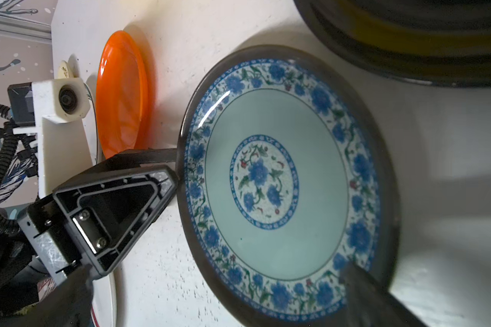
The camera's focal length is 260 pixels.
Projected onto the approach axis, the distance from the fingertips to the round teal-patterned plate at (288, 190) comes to 5.5 centimeters.
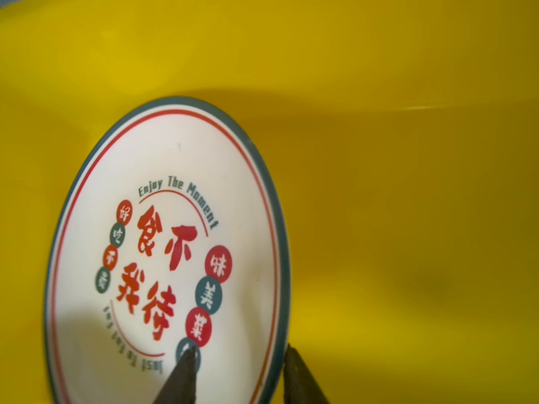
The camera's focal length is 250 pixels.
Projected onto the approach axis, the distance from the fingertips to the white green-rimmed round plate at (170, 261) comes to 5.5 centimeters.
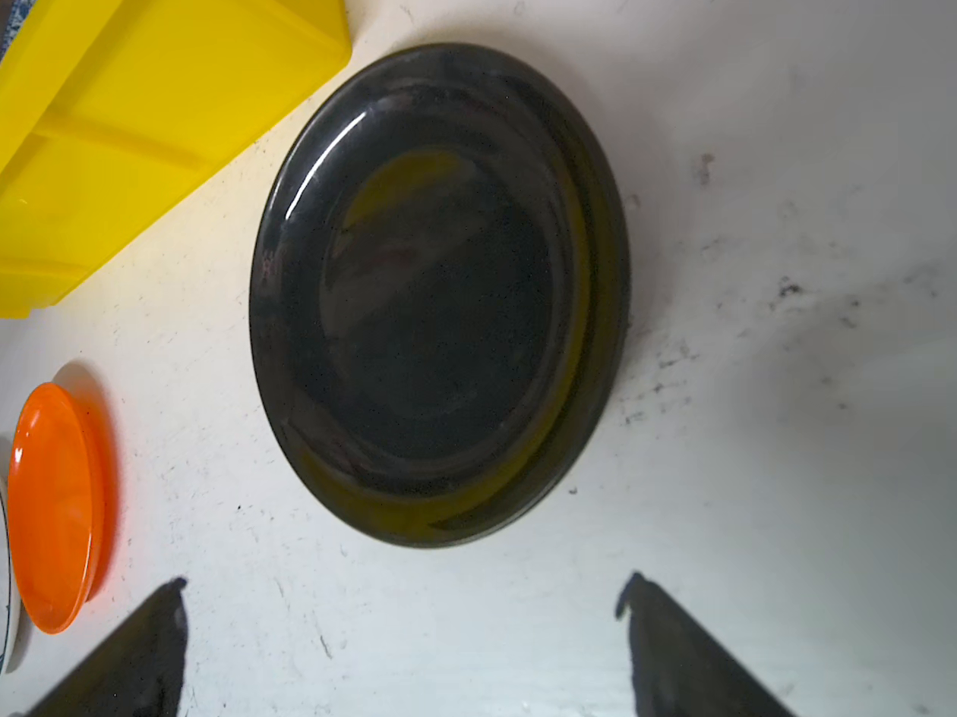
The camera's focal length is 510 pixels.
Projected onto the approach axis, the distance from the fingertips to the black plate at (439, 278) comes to 10.2 centimeters.
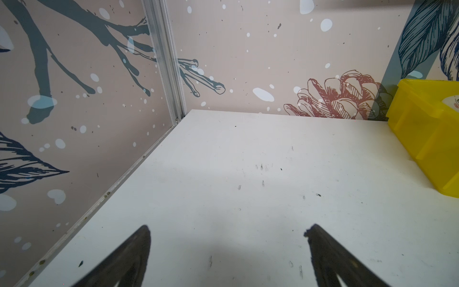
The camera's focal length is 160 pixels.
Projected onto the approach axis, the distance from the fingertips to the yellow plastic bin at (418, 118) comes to 21.4 centimeters.
